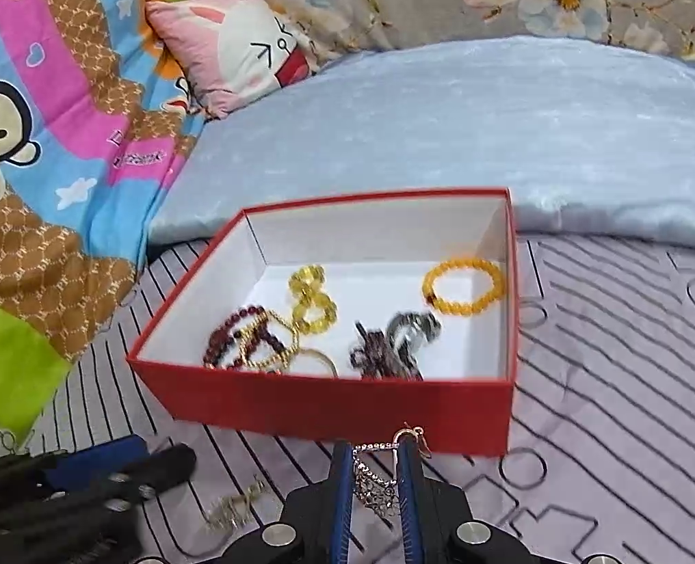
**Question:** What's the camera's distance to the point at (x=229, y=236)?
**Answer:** Somewhere near 0.354 m.

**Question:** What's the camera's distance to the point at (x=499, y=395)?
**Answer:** Somewhere near 0.168 m.

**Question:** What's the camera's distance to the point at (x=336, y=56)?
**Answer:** Somewhere near 1.063 m.

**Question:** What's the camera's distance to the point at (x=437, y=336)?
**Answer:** Somewhere near 0.282 m.

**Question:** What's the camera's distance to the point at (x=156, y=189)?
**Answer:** Somewhere near 0.539 m.

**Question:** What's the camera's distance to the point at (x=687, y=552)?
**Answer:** Somewhere near 0.123 m.

